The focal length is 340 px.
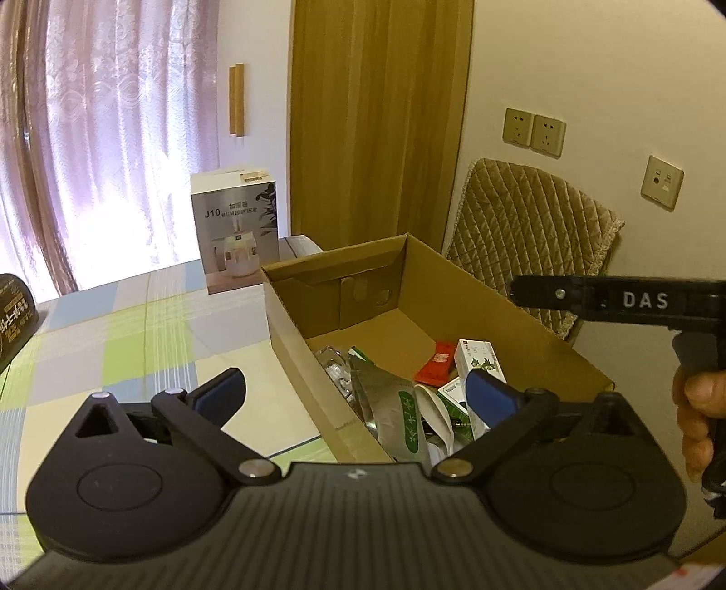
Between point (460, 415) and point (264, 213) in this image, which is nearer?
point (460, 415)

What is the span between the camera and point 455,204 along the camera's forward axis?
93.6 centimetres

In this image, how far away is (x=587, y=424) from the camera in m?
0.07

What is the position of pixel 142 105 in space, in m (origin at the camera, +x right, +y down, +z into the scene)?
(-0.830, -0.708, 0.975)

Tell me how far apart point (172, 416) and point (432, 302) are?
0.41 m

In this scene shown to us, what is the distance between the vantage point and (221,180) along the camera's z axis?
47.4cm

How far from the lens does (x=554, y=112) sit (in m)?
0.59

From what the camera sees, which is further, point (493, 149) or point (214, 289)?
point (493, 149)

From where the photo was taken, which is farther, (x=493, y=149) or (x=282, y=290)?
(x=493, y=149)

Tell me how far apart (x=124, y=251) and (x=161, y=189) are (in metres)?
0.33

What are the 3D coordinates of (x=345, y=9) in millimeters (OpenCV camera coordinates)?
(-22, -555, 504)

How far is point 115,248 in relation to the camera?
1.19 metres

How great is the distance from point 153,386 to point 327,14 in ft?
2.30

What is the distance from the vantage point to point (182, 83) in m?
1.01

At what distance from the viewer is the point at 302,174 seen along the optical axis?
66.2 cm

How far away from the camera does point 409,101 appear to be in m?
0.70

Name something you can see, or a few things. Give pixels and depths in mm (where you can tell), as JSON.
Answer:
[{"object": "humidifier box", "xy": [233, 226], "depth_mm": 491}, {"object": "tablecloth", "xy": [135, 336], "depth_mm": 435}, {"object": "white-green carton", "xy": [480, 360]}, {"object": "white spoon", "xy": [433, 408], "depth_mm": 301}]

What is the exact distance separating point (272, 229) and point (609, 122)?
703mm
